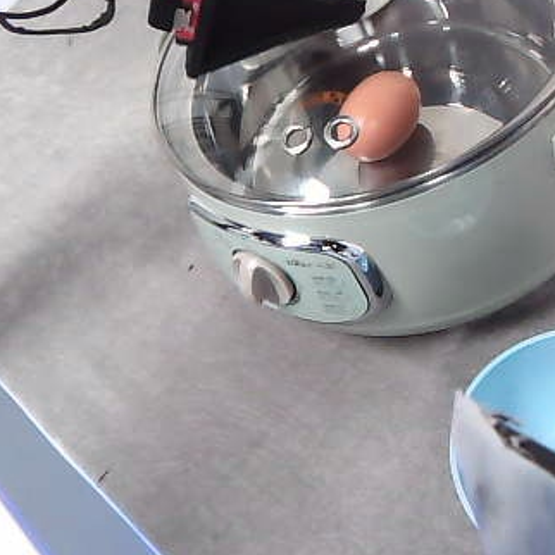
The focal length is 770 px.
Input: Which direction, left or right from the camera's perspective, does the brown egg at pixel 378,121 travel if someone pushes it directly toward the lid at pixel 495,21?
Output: right
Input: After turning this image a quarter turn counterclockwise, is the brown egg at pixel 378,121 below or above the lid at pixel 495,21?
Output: below
